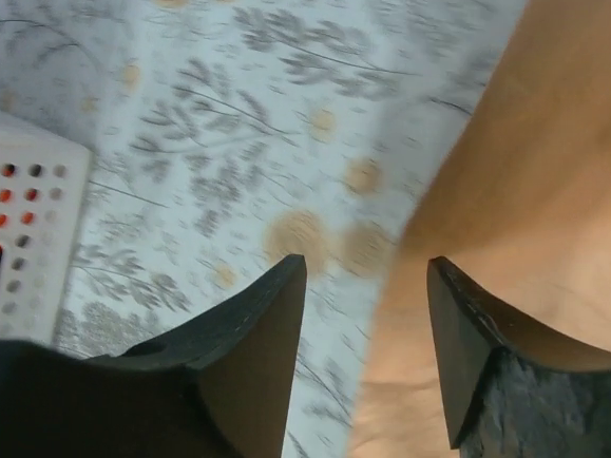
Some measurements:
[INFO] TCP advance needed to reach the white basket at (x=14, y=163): 9.6 centimeters
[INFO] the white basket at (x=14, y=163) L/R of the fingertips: Left
